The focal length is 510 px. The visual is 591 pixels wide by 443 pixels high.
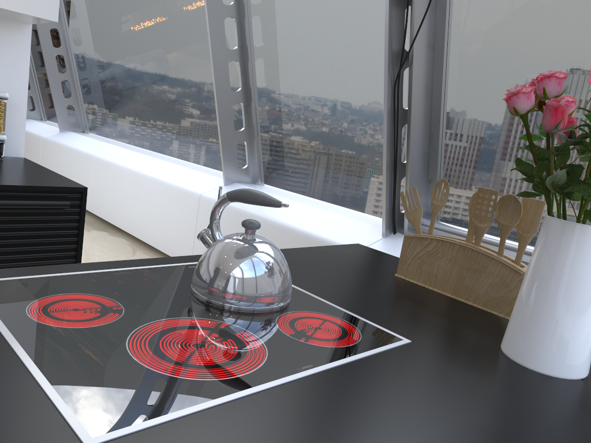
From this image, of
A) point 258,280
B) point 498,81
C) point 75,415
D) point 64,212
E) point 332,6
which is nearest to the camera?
point 75,415

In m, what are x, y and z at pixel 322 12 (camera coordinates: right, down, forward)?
(0.16, -1.29, 3.15)

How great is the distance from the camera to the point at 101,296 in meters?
0.98

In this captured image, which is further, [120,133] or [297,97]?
[120,133]

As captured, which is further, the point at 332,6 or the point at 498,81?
the point at 332,6

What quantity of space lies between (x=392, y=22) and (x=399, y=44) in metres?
0.12

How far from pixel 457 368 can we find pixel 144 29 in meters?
4.67

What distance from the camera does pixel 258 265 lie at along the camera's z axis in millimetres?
1041

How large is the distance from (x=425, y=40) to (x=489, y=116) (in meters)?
0.50

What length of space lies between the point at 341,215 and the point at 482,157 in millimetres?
947

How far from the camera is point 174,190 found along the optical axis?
4.08 meters

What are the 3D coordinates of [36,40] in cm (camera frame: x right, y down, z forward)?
(-351, -245, 693)

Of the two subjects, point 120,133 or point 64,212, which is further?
point 120,133

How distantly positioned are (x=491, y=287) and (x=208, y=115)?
3.51 meters

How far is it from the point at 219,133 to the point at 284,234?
1083 millimetres

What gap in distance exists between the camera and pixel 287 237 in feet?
10.3

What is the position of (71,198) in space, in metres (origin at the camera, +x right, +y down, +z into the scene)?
(-0.91, -0.09, 2.07)

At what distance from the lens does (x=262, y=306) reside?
40.9 inches

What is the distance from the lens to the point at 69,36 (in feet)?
19.9

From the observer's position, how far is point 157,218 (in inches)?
168

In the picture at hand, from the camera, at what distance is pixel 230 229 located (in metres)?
3.56

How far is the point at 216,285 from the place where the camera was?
40.5 inches

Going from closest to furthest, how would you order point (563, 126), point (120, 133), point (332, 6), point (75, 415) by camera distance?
point (75, 415) → point (563, 126) → point (332, 6) → point (120, 133)
